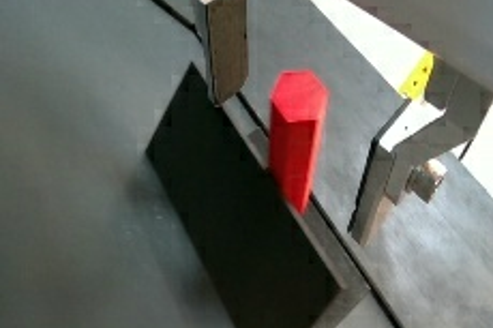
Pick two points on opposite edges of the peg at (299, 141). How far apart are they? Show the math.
True size ≈ 2.1 cm
Edge pixels: (268, 140), (319, 143)
Size in the image = √((319 − 268)² + (143 − 140)²) = 51 px
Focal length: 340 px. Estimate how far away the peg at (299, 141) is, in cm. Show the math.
Distance from the camera = focal length × true size ÷ size in the image = 340 × 2.1 ÷ 51 = 14.0 cm
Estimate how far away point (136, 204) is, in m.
0.158
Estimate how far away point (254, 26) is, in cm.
51.3
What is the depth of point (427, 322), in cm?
33.7
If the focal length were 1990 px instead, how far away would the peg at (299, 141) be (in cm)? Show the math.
Distance from the camera = focal length × true size ÷ size in the image = 1990 × 2.1 ÷ 51 = 81.9 cm
